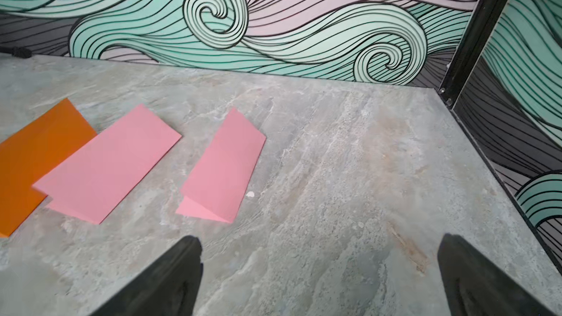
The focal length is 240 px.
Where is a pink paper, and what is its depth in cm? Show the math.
Position in the image: (93, 179)
Endpoints: (90, 140), (129, 191)
Size in pixels = √((129 - 90)² + (191 - 140)²) = 64 px
Physical size ≈ 7.0 cm
Distance = focal length · physical size / size in pixels = 240 · 7.0 / 64 = 26.2 cm
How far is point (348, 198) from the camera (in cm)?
28.3
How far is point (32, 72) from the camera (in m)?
0.405
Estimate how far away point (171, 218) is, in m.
0.243
